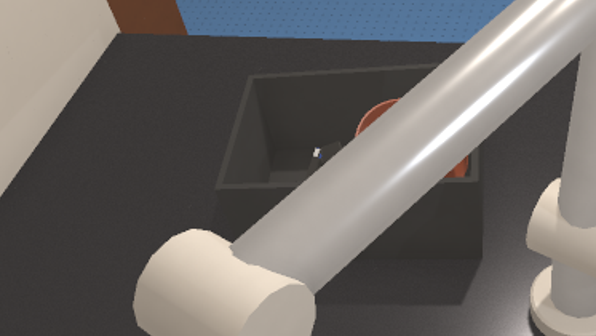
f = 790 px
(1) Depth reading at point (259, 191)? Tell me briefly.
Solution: That's 45 inches.
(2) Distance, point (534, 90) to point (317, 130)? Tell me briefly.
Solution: Best guess: 29 inches.
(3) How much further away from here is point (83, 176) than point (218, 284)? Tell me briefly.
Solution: Roughly 37 inches.
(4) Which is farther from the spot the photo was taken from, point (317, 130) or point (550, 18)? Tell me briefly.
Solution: Point (317, 130) sits farther back.
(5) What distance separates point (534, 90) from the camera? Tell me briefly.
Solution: 27 inches.
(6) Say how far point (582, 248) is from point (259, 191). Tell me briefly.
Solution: Roughly 18 inches in a straight line.
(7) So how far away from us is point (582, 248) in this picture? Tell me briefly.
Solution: The depth is 36 inches.
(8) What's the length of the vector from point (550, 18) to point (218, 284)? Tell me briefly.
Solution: That's roughly 14 inches.
